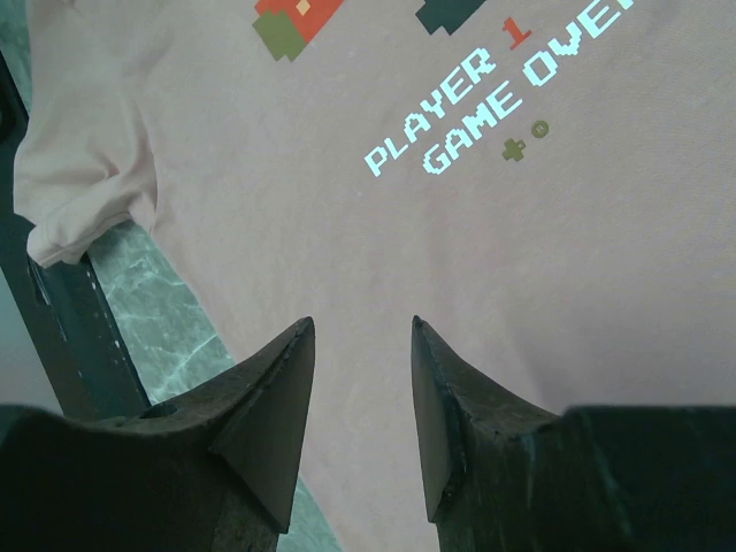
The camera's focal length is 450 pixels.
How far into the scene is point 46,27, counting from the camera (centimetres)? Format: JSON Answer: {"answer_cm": 34.3}
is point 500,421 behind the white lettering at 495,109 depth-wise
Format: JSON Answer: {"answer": false}
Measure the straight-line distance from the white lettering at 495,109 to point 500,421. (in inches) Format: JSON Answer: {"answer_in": 6.9}
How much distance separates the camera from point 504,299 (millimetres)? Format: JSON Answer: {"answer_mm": 221}
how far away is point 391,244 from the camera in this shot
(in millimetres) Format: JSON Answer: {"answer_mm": 244}
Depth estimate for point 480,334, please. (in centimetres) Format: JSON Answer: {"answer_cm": 23.0}
